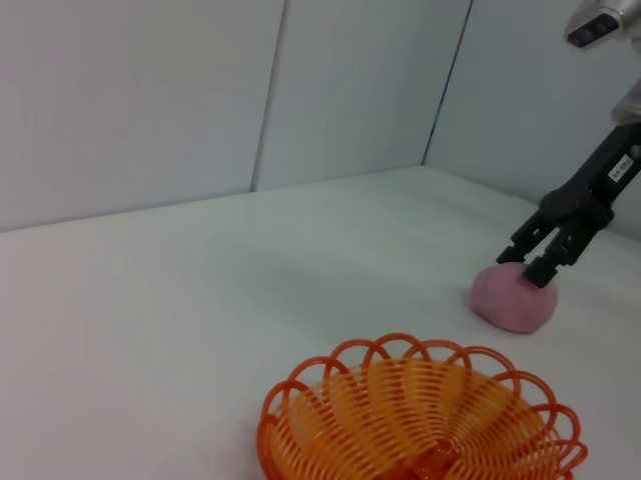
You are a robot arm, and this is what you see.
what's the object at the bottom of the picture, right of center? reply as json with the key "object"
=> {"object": "basket"}
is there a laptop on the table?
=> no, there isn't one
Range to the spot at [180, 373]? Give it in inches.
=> 13.6 in
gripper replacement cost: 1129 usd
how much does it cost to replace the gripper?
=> replacing the gripper costs 1129 usd.
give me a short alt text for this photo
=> a black robotic gripper touches a round pink object on a white table near an orange woven basket.
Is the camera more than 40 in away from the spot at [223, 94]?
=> no
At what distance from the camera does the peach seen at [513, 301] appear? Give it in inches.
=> 18.2 in
